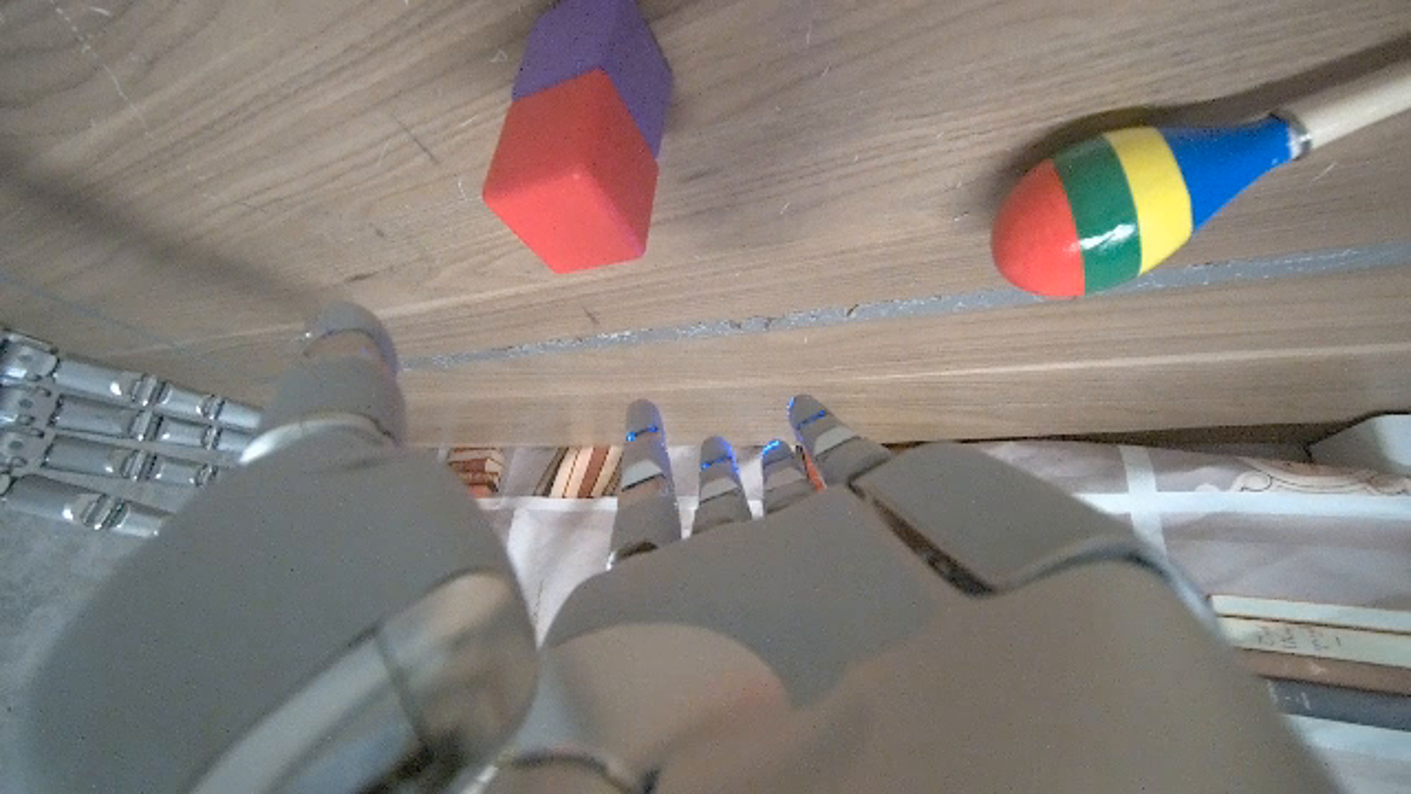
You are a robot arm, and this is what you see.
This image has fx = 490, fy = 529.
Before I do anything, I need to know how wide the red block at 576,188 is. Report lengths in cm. 5.4 centimeters
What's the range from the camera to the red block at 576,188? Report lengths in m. 0.150 meters
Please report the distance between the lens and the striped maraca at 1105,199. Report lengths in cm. 18.1 centimeters
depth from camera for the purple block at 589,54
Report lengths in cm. 16.1 centimeters
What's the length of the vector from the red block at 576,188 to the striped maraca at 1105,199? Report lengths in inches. 7.5 inches
